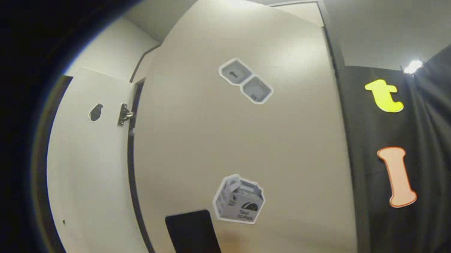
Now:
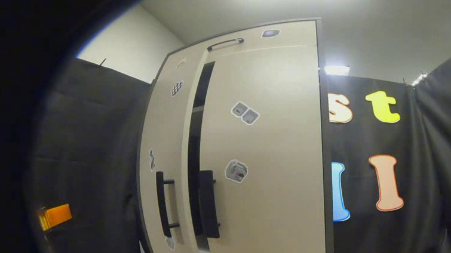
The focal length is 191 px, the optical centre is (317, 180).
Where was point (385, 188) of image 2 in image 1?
[397, 182]
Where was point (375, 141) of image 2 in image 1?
[380, 132]
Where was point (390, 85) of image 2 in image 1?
[389, 73]
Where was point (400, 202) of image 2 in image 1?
[413, 196]
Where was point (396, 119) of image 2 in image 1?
[399, 108]
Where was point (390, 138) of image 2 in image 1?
[395, 129]
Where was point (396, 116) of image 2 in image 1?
[400, 105]
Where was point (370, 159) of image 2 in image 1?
[378, 152]
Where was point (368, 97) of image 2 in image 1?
[367, 86]
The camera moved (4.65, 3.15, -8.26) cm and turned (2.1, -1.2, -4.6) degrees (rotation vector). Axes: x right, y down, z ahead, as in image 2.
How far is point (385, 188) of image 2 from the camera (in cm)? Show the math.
Same point in image 1: (397, 182)
Lens distortion: too large to triangulate
Estimated depth ≈ 92.6 cm
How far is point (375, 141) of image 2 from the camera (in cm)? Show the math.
Same point in image 1: (380, 132)
Lens distortion: too large to triangulate
Estimated depth ≈ 99.5 cm
